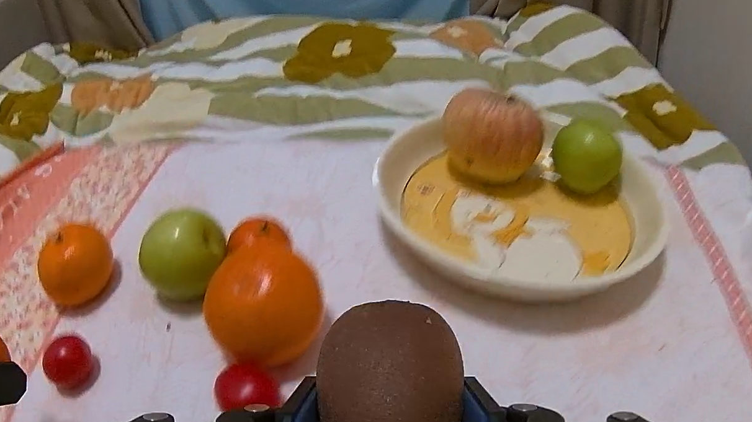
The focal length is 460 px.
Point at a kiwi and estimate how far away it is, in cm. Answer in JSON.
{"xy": [391, 359], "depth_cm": 12.2}
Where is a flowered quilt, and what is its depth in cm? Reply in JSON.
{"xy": [264, 76], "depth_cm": 91.2}
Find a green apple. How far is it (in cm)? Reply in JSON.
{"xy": [181, 250], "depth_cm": 23.9}
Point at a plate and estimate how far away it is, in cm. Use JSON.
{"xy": [419, 143], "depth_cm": 33.5}
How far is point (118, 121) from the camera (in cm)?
84.0
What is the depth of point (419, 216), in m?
0.30
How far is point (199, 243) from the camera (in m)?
0.24
